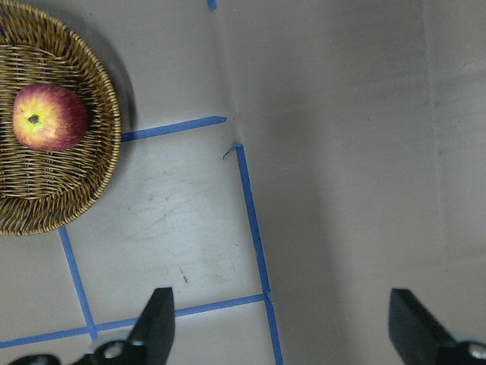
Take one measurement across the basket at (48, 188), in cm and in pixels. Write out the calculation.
Actual size ≈ 21.5 cm
Edges: (60, 21), (60, 226)
Size in the image = 226 − 21 = 205 px
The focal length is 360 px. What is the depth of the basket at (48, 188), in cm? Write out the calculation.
Distance = focal length × actual size ÷ size in the image = 360 × 21.5 ÷ 205 = 37.8 cm
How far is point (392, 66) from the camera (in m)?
0.411
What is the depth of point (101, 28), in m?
0.393
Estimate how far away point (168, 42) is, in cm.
39.8
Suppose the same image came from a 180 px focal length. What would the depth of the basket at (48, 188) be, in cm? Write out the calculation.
Distance = focal length × actual size ÷ size in the image = 180 × 21.5 ÷ 205 = 18.9 cm
